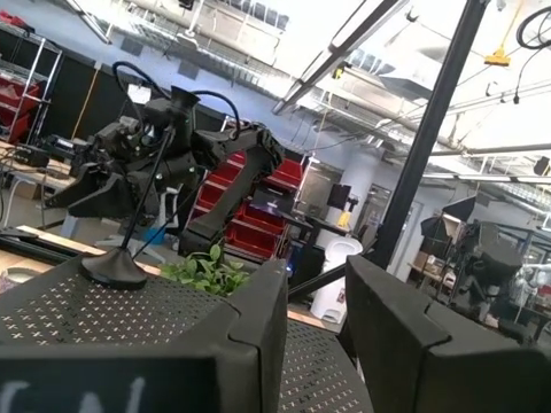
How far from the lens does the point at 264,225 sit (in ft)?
14.494

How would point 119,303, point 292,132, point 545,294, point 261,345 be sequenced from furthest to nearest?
1. point 292,132
2. point 545,294
3. point 119,303
4. point 261,345

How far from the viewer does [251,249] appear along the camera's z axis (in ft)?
14.450

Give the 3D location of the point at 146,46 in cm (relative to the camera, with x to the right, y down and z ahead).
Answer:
(-167.1, -207.5, 484.6)

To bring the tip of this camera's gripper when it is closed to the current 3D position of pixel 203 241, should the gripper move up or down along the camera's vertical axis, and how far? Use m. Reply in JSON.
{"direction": "down", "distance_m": 0.049}

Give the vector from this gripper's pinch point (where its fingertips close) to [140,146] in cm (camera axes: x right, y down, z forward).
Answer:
(-19.8, -10.3, 40.7)

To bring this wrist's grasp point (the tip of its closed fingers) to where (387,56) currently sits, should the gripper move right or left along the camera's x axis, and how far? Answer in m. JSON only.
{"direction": "right", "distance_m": 1.082}

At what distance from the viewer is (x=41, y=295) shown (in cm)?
29.6

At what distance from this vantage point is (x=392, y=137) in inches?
193.30

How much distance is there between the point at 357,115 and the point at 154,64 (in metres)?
2.732

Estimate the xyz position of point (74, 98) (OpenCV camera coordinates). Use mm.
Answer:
(-2164, -1167, 4029)

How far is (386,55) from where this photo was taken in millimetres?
3600

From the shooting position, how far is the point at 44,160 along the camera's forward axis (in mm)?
2000

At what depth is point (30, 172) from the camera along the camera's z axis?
184.8cm

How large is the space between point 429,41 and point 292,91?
1.939 m

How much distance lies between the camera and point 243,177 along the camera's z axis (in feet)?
2.713

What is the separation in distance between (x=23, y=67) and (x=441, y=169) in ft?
16.311

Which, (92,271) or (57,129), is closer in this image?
(92,271)

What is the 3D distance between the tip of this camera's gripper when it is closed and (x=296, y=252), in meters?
3.968

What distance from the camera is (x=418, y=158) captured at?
74.2 centimetres

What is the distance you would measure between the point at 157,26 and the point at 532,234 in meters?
5.290

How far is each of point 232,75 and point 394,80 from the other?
2.193 meters

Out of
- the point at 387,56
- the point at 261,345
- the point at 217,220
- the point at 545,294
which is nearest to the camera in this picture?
the point at 261,345

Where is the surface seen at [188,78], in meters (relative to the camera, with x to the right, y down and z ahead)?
(-1.135, -1.681, 4.911)

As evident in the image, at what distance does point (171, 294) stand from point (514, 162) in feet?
16.644

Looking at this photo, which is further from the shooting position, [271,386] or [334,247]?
[334,247]

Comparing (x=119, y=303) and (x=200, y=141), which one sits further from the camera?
(x=200, y=141)
